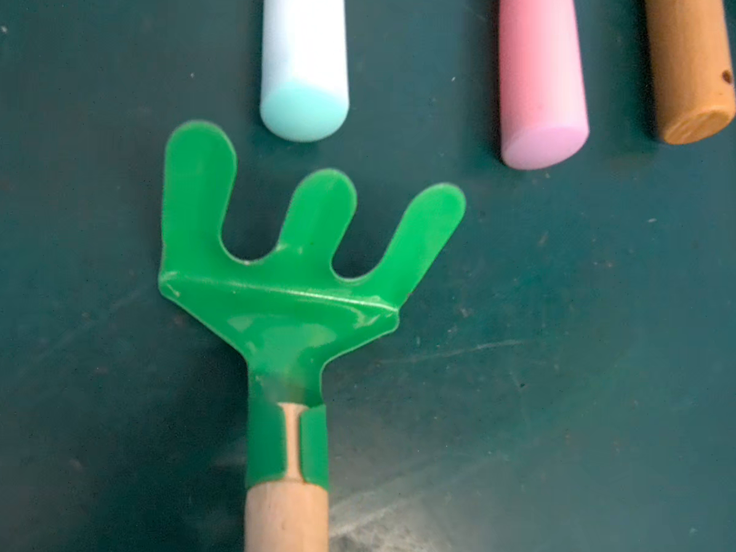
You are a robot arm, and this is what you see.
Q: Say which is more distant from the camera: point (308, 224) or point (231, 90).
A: Point (231, 90)
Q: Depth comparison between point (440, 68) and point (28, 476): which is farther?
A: Point (440, 68)
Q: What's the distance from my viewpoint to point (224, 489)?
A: 10cm
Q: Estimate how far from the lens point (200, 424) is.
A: 10cm
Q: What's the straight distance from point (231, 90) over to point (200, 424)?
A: 9cm
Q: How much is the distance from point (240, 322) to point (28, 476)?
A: 6cm
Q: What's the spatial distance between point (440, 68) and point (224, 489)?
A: 15cm
